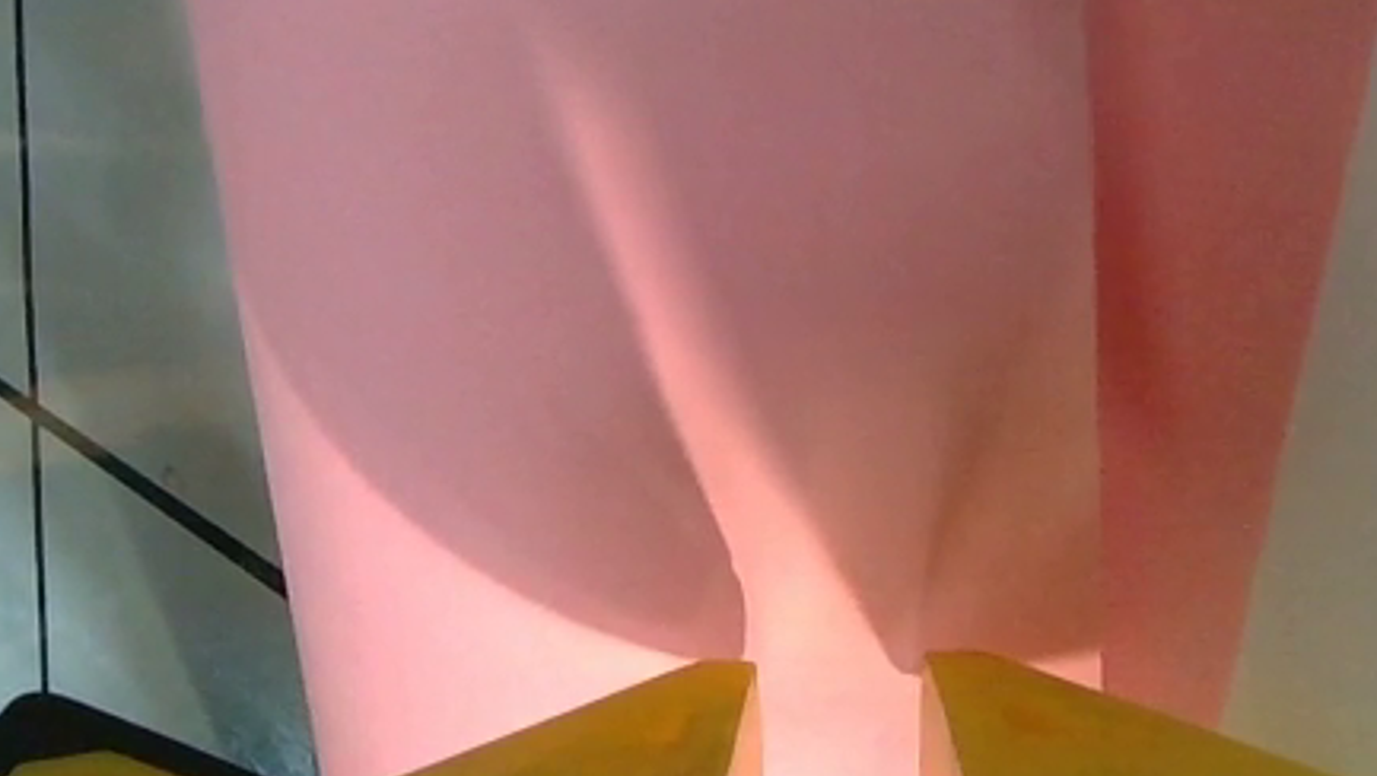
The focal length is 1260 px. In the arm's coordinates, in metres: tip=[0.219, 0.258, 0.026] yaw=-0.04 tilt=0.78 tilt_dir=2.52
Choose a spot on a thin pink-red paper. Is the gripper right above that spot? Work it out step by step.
Thin pink-red paper: pixel (659, 195)
Where the gripper would land: (886, 695)
Gap right in the image: about -0.015 m
Gap up in the image: about 0.039 m
Image right, in the arm's axes = (cos(yaw), sin(yaw)) = (cos(-0.04), sin(-0.04)) = (0.999, -0.040)
Image up, in the arm's axes = (-sin(yaw), cos(yaw)) = (0.040, 0.999)
Move = gap right * image right + gap up * image up = -0.015 * (0.999, -0.040) + 0.039 * (0.040, 0.999) = (-0.013, 0.040) m
New position = tip + move = (0.219, 0.258) + (-0.013, 0.040) = (0.206, 0.298) m
Length of the move = sqrt((-0.013)^2 + 0.040^2) = 0.042 m
Lined up (within 0.02 m)? 0.042 >= 0.02, so no
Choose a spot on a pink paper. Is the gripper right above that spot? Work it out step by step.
Pink paper: pixel (1232, 14)
Where the gripper would land: (886, 695)
Gap right in the image: about 0.024 m
Gap up in the image: about 0.051 m
Image right, in the arm's axes = (cos(yaw), sin(yaw)) = (cos(-0.04), sin(-0.04)) = (0.999, -0.040)
Image up, in the arm's axes = (-sin(yaw), cos(yaw)) = (0.040, 0.999)
Move = gap right * image right + gap up * image up = 0.024 * (0.999, -0.040) + 0.051 * (0.040, 0.999) = (0.026, 0.050) m
New position = tip + move = (0.219, 0.258) + (0.026, 0.050) = (0.245, 0.308) m
Length of the move = sqrt(0.026^2 + 0.050^2) = 0.056 m
Lined up (within 0.02 m)? 0.056 >= 0.02, so no
